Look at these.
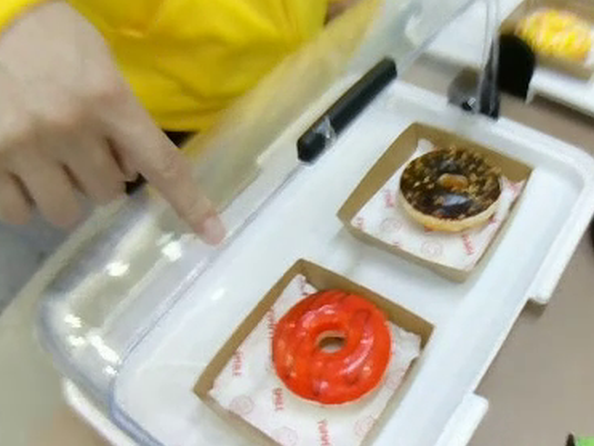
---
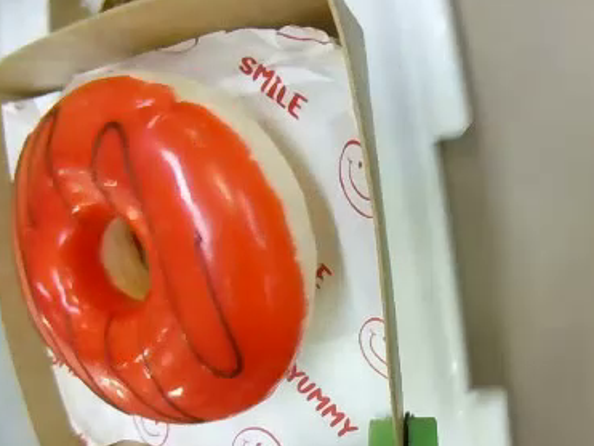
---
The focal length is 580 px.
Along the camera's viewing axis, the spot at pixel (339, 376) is 0.143 metres out.
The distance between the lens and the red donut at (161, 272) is 0.120 metres.
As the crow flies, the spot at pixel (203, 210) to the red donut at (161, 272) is 0.018 metres.
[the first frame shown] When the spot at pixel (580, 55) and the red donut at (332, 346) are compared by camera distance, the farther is the spot at pixel (580, 55).
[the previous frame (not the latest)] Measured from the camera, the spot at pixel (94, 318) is 0.293 metres away.
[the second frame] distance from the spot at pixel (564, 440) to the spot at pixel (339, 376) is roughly 0.140 metres
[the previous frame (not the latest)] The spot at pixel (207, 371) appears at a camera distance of 0.427 metres.
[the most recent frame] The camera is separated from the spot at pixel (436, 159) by 0.211 metres.
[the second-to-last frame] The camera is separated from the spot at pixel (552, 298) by 0.451 metres.
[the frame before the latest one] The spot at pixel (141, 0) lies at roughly 0.556 metres from the camera.
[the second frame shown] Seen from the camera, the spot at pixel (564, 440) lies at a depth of 0.219 metres.
